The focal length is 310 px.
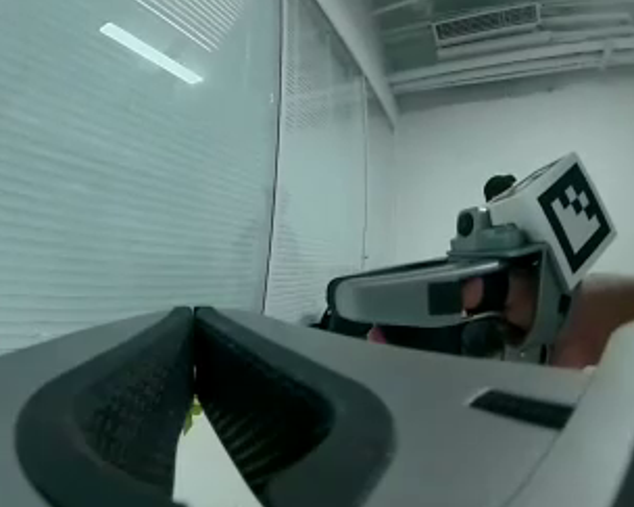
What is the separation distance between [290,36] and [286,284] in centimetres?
96.1

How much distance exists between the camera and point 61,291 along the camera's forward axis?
43.1 cm

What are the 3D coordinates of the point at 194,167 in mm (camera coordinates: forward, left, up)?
(691, 281, 197)

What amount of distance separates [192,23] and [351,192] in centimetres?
132.3

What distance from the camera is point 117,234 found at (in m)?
0.520

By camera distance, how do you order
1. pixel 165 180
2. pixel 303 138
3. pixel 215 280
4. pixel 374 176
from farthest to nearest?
pixel 374 176 → pixel 303 138 → pixel 215 280 → pixel 165 180

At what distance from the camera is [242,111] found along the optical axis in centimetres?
83.7

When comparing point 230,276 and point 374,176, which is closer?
point 230,276

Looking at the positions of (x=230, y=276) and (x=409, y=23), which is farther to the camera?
(x=409, y=23)

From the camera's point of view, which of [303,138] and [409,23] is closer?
[303,138]

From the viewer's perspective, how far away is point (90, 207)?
455 millimetres

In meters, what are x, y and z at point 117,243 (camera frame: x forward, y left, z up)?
(0.524, 0.368, 0.002)

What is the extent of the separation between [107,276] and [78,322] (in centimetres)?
10.2

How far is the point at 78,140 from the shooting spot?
406 millimetres

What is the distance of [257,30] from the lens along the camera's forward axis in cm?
85.8

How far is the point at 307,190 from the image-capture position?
128.3 cm

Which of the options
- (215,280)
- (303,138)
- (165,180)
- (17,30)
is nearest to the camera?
(17,30)

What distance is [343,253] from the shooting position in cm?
176.6

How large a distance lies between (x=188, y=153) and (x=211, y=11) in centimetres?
42.4

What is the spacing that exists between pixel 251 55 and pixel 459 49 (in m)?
2.234

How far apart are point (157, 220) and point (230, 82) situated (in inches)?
17.96

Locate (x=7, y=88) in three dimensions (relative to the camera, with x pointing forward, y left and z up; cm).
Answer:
(26.8, 45.0, 22.7)

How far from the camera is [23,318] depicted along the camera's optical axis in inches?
14.68
